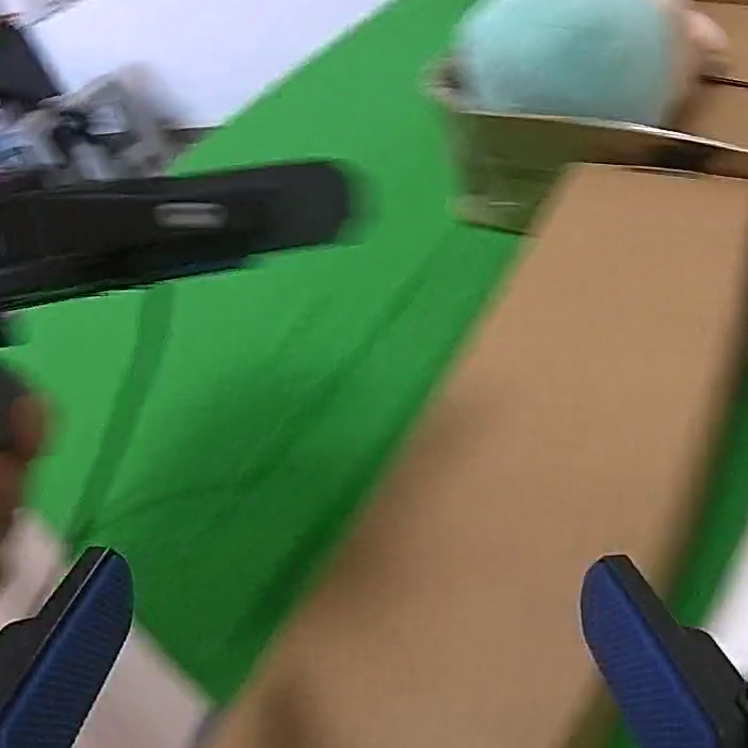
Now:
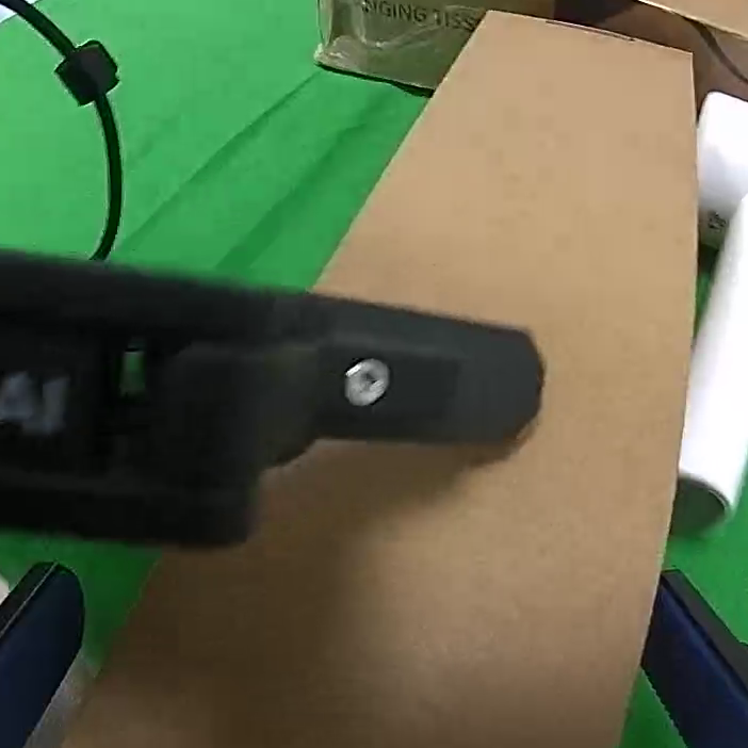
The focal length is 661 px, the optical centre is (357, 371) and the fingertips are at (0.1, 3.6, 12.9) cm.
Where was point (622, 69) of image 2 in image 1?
[680, 242]
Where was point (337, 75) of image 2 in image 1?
[471, 229]
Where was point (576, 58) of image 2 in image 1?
[644, 230]
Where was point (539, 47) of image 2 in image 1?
[612, 220]
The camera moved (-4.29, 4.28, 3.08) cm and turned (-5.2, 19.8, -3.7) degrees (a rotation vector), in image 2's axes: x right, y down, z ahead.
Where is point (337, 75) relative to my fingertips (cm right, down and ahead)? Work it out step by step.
In image 1: (471, 229)
Lens distortion: too large to triangulate
Estimated depth ≈ 31.3 cm
Right of the camera ≈ -1.0 cm
Down from the camera ≈ -15.1 cm
From the fingertips = (right, down, depth) − fingertips = (-1.0, -15.1, 31.3) − (0.1, 3.6, 12.9) = (-1.1, -18.7, 18.4) cm
If I closed now, would that point be between the fingertips? no
